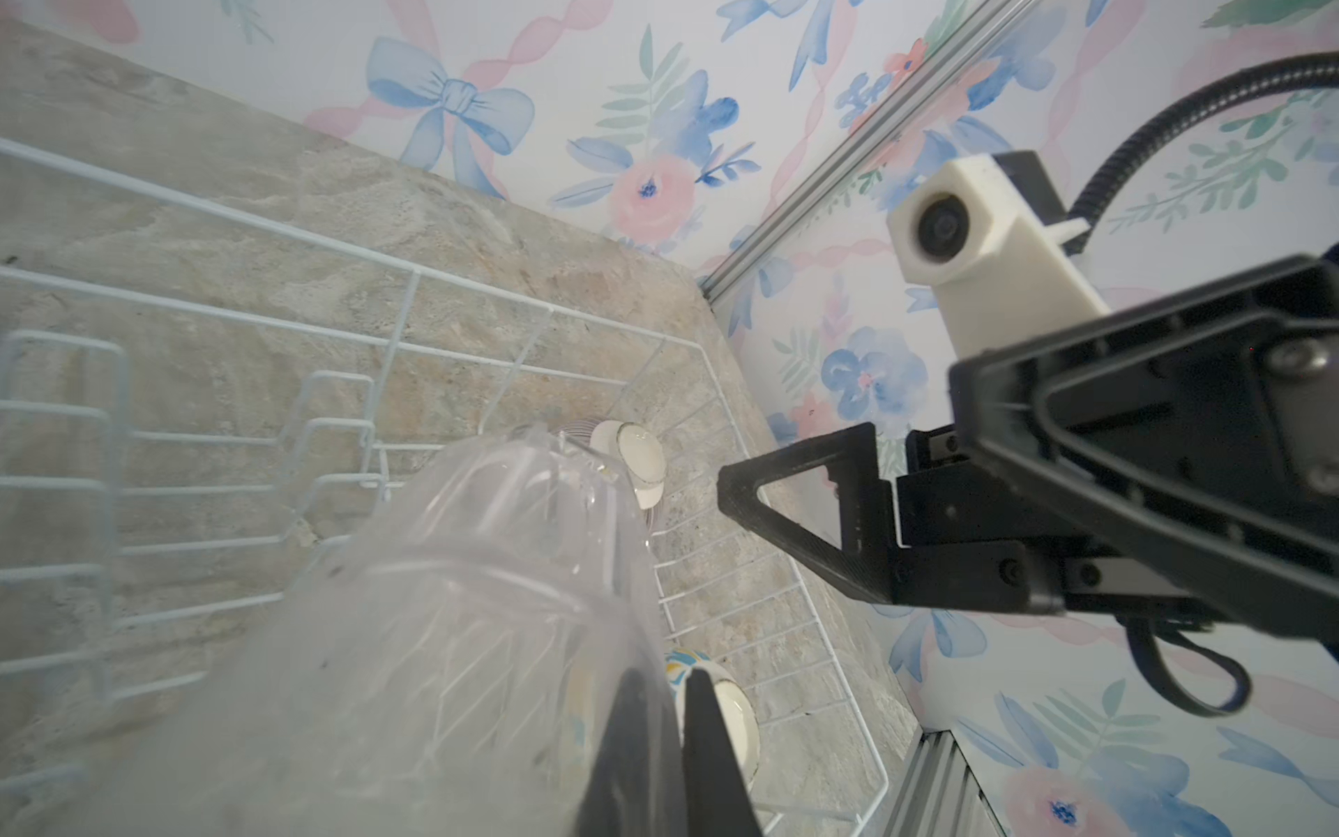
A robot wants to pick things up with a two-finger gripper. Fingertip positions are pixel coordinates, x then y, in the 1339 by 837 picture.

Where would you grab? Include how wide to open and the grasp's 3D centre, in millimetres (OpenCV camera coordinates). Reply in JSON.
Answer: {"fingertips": [[238, 435], [414, 462]], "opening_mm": 88, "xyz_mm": [-193, 11, 279]}

